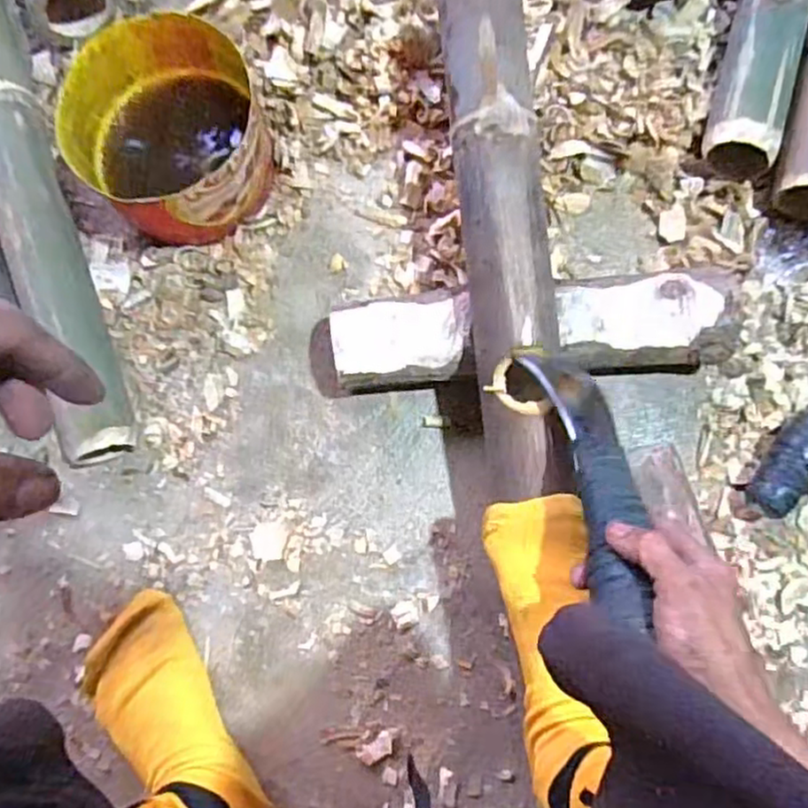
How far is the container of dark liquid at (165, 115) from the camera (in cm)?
57.4
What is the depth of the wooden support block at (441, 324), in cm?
55.9
